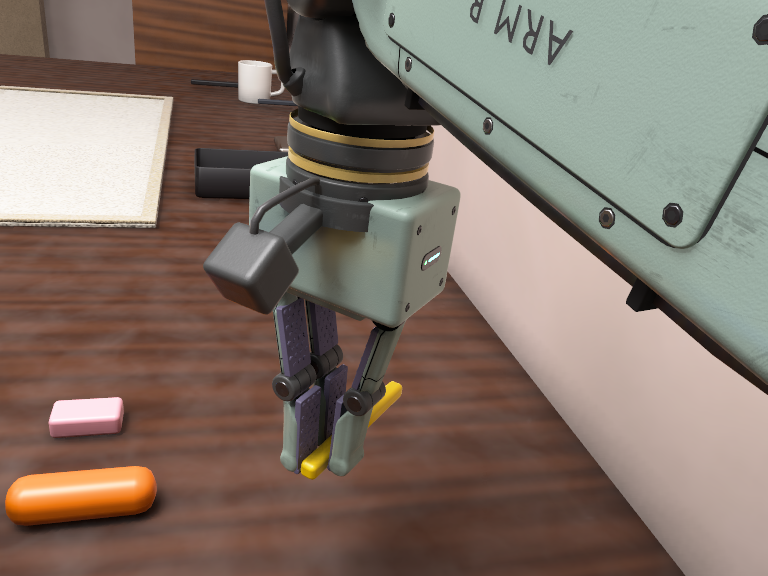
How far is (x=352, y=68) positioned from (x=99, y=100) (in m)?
1.421

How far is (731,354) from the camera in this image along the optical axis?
10.6 cm

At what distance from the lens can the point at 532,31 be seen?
13.6cm

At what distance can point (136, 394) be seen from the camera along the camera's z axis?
541 millimetres

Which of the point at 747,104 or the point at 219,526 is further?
the point at 219,526

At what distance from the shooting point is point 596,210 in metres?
0.127

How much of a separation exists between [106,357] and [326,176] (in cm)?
41.2

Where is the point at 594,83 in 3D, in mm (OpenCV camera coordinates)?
(40, -39, 123)

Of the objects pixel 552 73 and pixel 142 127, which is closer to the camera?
pixel 552 73

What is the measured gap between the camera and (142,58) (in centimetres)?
201.8

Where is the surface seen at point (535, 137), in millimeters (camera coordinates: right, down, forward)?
(33, -33, 139)

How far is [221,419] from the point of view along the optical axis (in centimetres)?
52.5

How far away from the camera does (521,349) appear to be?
0.654m

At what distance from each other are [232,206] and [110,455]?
0.553m

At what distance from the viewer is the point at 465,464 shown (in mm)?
510

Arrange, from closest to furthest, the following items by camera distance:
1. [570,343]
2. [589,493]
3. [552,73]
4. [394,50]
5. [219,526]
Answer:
[552,73] → [394,50] → [219,526] → [589,493] → [570,343]

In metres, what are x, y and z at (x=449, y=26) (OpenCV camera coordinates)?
(0.017, -0.067, 0.164)

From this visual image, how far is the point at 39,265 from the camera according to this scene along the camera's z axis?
72.8cm

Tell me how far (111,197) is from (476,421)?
647 millimetres

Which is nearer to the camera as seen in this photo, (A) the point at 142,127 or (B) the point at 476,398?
(B) the point at 476,398

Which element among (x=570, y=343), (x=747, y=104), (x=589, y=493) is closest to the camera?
(x=747, y=104)

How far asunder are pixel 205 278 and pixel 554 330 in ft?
1.314

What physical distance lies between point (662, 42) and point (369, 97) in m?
0.145
